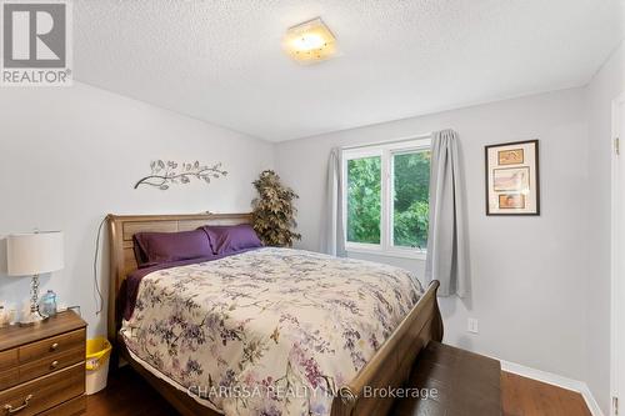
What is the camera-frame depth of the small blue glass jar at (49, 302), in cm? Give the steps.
Edges: (48, 289), (48, 317)
True size across the view ≈ 19.0 cm
Apparent size = 317 − 289 = 28 px
Focal length ≈ 270 px
Distance from the camera = focal length × true size ÷ apparent size = 270 × 19.0 ÷ 28 = 183.2 cm
